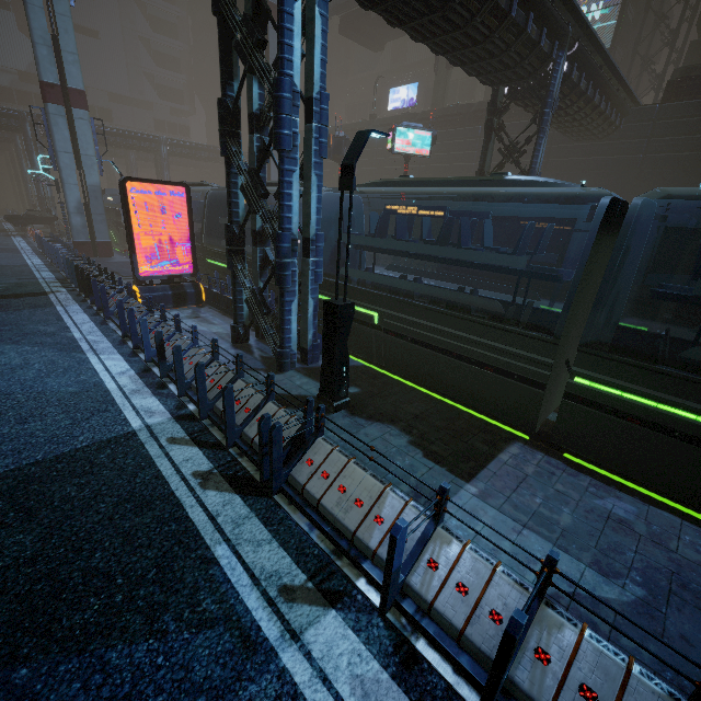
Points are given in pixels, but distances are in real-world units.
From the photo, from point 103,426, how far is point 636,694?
27.4 feet

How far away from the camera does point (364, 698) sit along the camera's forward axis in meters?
3.29

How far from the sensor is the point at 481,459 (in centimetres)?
672

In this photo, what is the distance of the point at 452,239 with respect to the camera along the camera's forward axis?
15.8 metres

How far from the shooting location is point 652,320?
10.9 metres

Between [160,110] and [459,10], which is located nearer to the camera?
[459,10]

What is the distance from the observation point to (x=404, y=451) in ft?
22.2

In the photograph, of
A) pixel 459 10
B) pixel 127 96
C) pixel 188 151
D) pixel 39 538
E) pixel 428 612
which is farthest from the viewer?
pixel 127 96

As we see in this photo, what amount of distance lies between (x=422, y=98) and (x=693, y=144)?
3730 centimetres

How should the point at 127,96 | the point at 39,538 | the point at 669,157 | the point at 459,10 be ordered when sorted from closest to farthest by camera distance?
the point at 39,538
the point at 459,10
the point at 669,157
the point at 127,96

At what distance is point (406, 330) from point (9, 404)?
9.06 m

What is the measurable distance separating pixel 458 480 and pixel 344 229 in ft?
26.4

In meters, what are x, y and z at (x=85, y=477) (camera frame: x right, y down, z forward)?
(-4.24, 2.03, 5.62)

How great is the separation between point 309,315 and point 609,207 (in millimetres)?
6841

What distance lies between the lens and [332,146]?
82.4ft

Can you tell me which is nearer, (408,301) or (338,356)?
(338,356)

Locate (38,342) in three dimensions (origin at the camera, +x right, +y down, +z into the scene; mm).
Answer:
(-9321, -246, 10484)

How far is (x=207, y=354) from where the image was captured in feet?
28.4

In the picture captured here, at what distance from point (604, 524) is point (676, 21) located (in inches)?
3573

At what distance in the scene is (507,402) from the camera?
7926mm

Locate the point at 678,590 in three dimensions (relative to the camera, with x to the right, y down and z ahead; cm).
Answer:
(420, 308, 449)

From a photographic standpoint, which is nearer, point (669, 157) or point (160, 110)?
point (669, 157)

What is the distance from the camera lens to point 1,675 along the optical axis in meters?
3.26
